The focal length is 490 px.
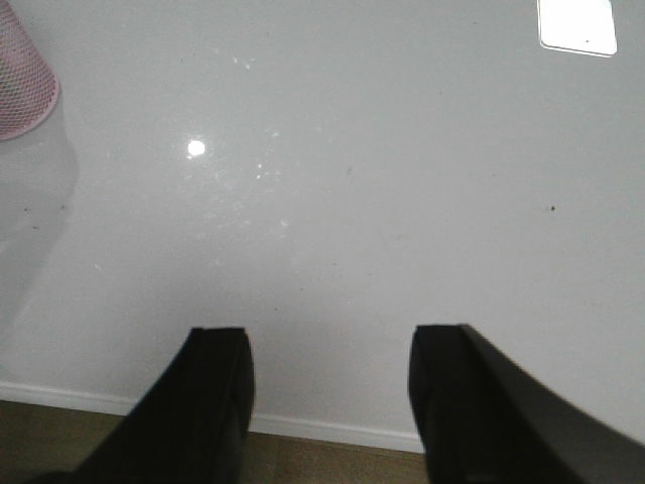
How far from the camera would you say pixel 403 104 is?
0.40m

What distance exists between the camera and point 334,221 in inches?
13.81

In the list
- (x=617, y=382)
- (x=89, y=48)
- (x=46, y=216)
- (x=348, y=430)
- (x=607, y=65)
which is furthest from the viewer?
(x=607, y=65)

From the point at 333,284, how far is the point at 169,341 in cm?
11.0

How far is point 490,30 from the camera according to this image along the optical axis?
43.1 centimetres

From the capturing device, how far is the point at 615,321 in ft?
1.10

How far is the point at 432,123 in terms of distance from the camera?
38.9 centimetres

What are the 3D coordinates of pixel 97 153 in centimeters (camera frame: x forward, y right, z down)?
(36.0, -16.0, -5.5)

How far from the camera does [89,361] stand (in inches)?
12.00

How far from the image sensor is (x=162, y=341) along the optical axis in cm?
31.2

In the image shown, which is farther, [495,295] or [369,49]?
[369,49]

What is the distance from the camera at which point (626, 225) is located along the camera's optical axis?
36.4 centimetres

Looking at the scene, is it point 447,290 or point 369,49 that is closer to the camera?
point 447,290

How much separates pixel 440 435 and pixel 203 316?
0.26 metres

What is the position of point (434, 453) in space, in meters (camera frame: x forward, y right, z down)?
(0.088, 0.020, 0.039)

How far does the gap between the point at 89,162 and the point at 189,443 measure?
32.9 centimetres

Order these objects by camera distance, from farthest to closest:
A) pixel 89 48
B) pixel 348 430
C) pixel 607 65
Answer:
pixel 607 65
pixel 89 48
pixel 348 430

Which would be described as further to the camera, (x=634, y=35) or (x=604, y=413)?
(x=634, y=35)

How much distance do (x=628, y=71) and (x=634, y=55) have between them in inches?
0.78

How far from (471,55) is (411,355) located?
0.37m

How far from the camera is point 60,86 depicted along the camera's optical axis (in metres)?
0.38

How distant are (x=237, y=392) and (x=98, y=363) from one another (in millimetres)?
249

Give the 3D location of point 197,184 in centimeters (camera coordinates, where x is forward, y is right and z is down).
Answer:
(35.6, -8.7, -3.3)
